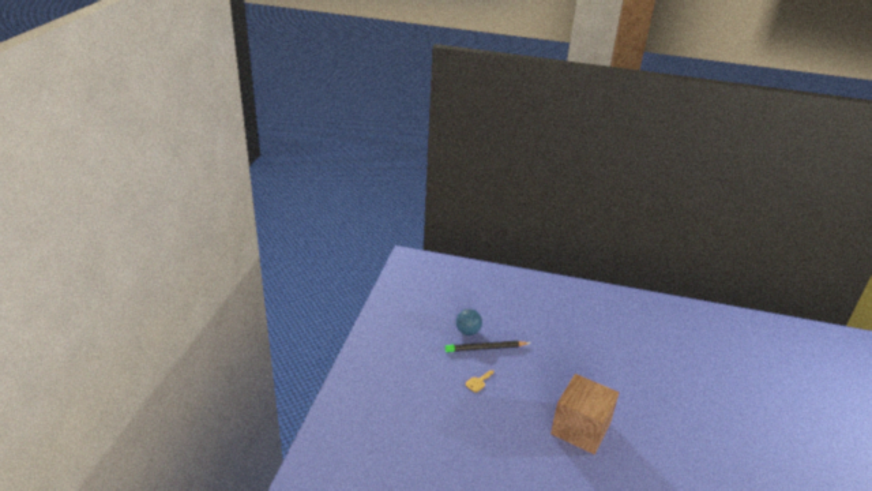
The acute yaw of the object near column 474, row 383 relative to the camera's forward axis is 43°.
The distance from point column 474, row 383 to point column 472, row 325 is 10 centimeters.
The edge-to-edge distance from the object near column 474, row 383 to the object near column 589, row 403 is 12 centimeters.
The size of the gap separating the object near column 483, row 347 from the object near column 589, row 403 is 13 centimeters.
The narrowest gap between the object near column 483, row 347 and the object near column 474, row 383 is 4 centimeters.
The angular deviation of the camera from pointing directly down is 55°.
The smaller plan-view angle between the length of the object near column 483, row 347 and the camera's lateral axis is 8°.
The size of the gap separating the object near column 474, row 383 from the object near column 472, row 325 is 7 centimeters.
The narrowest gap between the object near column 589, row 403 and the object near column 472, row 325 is 18 centimeters.
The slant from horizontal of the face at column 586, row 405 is 1°.
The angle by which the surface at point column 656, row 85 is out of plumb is 0°.
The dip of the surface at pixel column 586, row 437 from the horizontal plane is 90°.
